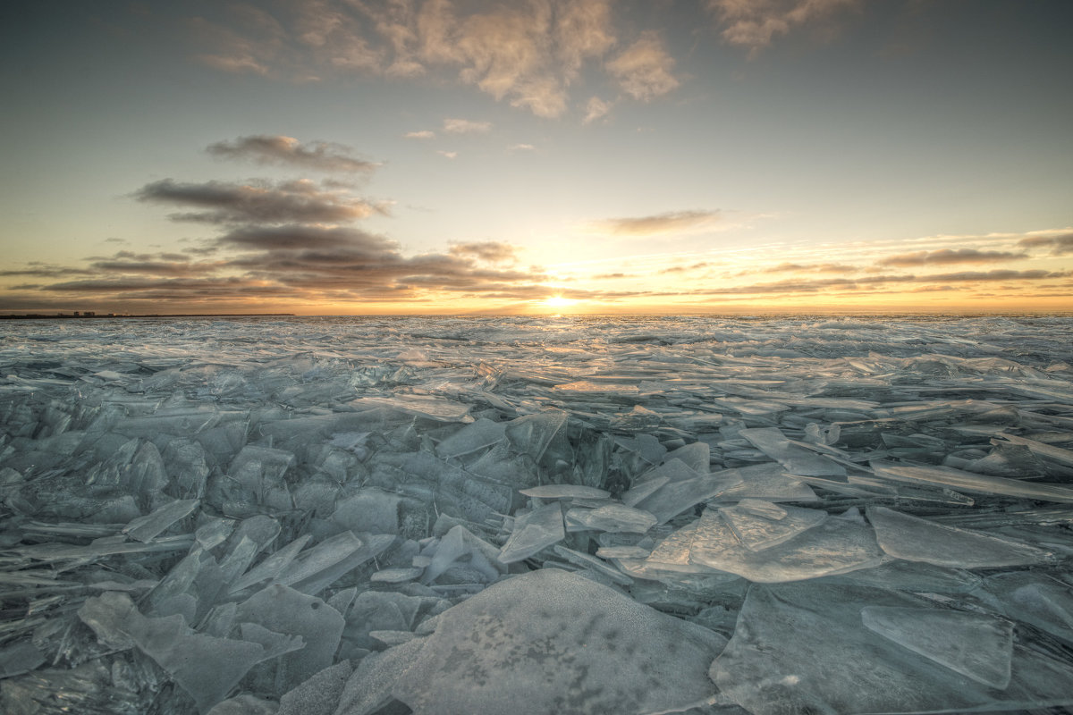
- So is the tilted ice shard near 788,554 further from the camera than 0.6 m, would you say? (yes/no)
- Yes
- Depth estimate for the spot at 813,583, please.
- 1.25 m
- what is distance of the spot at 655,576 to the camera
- 1.29 m
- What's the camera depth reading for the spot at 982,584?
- 1.21 m
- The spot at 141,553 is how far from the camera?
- 1.51 m
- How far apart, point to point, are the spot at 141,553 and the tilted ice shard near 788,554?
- 1.86 m
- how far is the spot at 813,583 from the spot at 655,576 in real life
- 0.38 m
